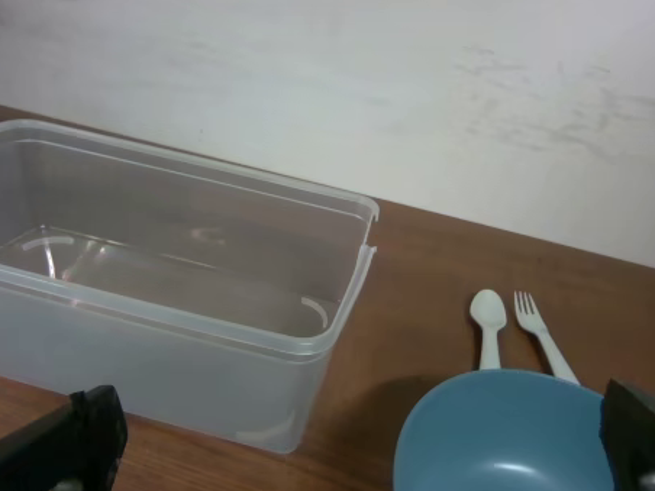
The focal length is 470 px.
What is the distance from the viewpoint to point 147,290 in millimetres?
396

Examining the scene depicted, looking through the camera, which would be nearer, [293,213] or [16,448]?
[16,448]

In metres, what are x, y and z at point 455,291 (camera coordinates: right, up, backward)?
(0.126, -0.045, -0.456)

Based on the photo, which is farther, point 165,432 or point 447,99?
point 447,99

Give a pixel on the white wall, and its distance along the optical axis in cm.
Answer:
(473, 97), 54.9 cm

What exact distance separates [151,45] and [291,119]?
0.209 m

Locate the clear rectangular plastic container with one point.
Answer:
(123, 341)

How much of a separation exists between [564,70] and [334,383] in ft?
1.417

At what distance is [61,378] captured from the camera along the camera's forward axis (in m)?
0.284

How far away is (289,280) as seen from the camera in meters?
0.419

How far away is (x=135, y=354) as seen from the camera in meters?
0.251

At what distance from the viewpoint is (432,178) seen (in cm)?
60.7

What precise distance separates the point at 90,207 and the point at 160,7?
0.311m

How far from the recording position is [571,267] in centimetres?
53.9

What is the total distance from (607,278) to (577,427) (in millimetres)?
324

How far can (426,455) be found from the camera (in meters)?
0.255

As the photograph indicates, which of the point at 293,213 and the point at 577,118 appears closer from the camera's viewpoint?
the point at 293,213

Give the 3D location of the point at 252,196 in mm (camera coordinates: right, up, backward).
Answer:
(-61, 41, -391)

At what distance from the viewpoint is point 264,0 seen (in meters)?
0.561
